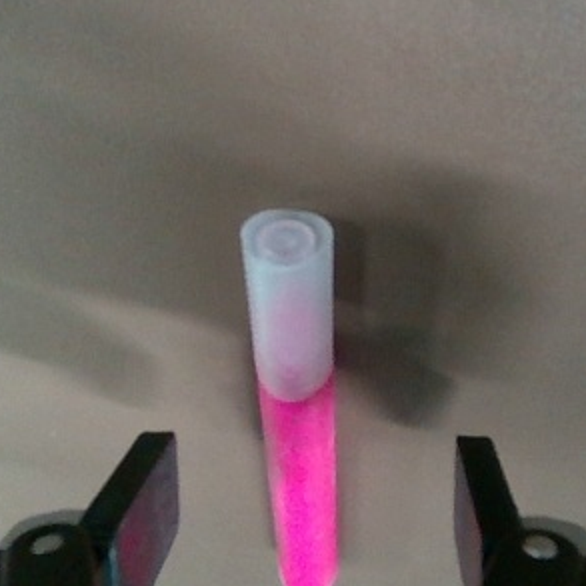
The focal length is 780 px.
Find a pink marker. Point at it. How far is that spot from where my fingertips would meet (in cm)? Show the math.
Where the fingertips would meet: pixel (313, 505), depth: about 16.4 cm
Pink marker: pixel (287, 245), depth: about 12.5 cm
Forward = object depth - fingertip depth = 12.5 - 16.4 = -3.9 cm
Right of the fingertips: about -0.2 cm
Down from the fingertips: about -5.7 cm
Total distance = sqrt(forward^2 + right^2 + down^2) = sqrt((-3.9)^2 + (-0.2)^2 + (-5.7)^2) = 6.9 cm
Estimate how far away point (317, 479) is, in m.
0.17
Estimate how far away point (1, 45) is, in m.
0.11
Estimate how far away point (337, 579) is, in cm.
21.3
